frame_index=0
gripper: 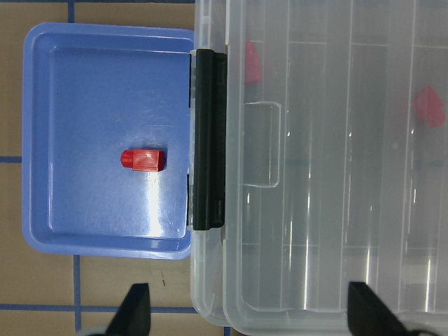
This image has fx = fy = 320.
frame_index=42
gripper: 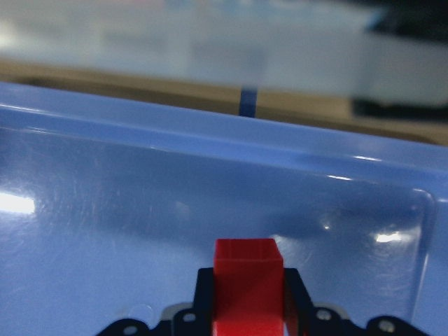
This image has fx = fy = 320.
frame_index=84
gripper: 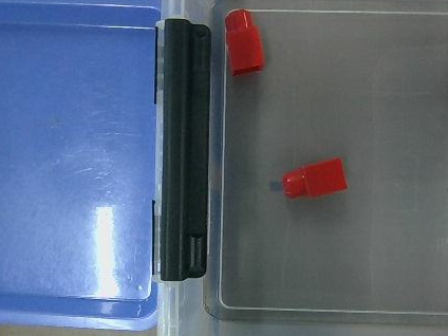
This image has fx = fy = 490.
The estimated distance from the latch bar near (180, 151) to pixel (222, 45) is 207 millimetres.
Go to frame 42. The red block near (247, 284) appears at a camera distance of 147 millimetres.
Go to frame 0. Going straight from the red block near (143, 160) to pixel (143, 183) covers 48 millimetres.
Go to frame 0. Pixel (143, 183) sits 498 millimetres from the camera.
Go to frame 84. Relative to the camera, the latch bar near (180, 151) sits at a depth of 337 millimetres.
